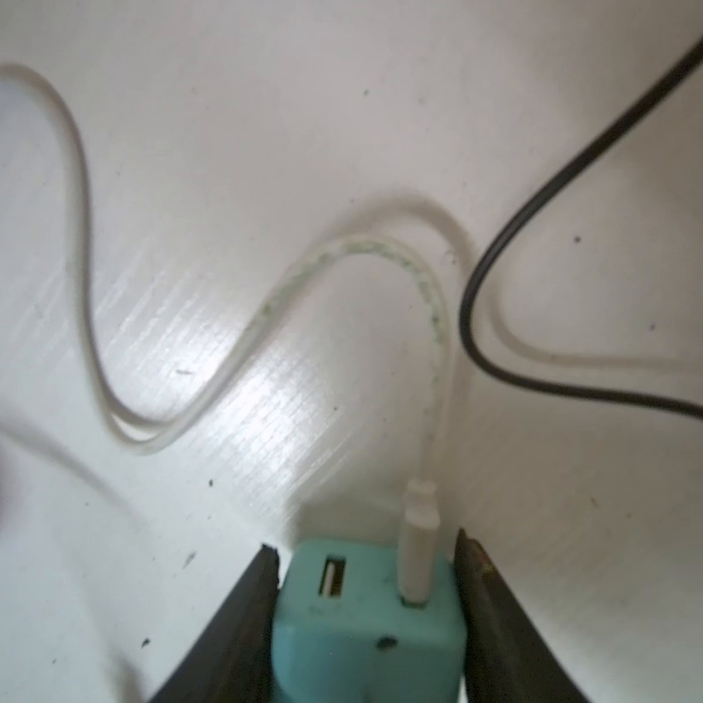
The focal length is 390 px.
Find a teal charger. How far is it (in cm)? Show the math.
Location: (358, 648)
Endpoints: (273, 620), (464, 620)
Size in the image = 464 - 273 = 191 px
Real size ≈ 3.7 cm
Depth = focal length × real size / size in the image = 390 × 3.7 / 191 = 7.6 cm
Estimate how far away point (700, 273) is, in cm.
8.5
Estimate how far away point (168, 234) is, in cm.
9.0
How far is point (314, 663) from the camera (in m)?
0.074
